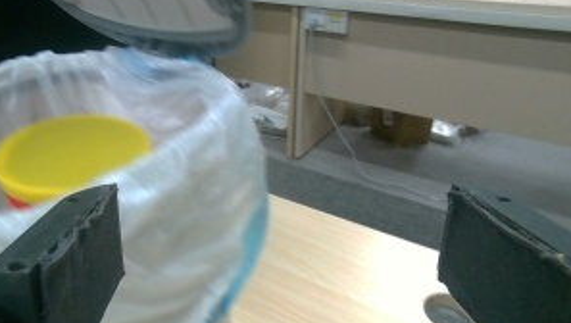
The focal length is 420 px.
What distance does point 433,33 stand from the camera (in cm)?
141.7

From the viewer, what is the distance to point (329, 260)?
1.538ft

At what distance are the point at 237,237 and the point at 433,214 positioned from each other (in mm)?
1440

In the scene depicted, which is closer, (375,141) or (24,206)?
(24,206)

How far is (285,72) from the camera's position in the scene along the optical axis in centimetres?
174.4

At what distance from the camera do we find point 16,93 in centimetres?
28.5

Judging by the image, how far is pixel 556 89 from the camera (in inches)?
52.84

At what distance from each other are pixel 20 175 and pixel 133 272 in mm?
64

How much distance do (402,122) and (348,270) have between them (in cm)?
161.6

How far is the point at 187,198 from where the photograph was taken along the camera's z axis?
0.635ft

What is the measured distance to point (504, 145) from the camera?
81.05 inches

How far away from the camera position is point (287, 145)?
1.884 metres

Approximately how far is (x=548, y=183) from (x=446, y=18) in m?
0.878

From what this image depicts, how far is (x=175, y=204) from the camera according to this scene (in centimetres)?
18.6

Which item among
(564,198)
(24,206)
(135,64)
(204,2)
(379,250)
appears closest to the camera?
(24,206)

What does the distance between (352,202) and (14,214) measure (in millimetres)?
1526

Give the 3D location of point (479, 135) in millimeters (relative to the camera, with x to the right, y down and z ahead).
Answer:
(929, -123, 2128)

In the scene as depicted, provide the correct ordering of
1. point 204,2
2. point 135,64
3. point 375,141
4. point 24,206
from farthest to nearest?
point 375,141
point 135,64
point 204,2
point 24,206

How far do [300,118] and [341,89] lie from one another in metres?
0.230

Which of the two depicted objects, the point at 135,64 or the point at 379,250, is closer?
the point at 135,64

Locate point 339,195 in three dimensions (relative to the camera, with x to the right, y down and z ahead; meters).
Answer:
(0.203, 0.132, 1.653)

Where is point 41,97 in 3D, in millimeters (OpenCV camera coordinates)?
(-183, -48, 296)

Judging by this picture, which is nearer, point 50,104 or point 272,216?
point 50,104
